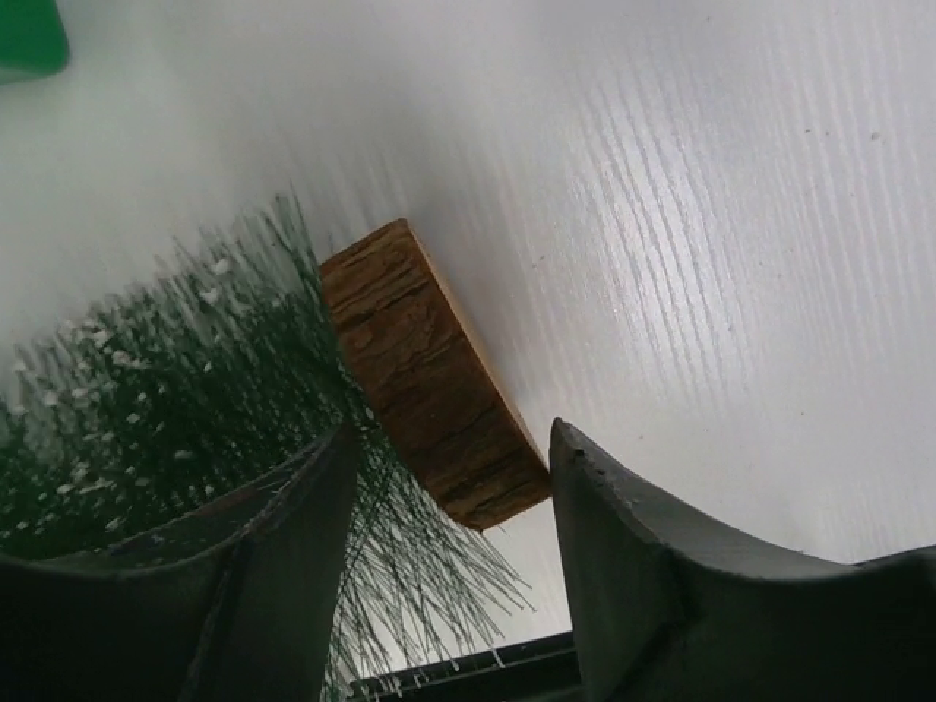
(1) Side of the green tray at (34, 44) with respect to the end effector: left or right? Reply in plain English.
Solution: The green tray? left.
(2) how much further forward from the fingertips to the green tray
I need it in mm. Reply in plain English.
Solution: Looks like 93 millimeters.
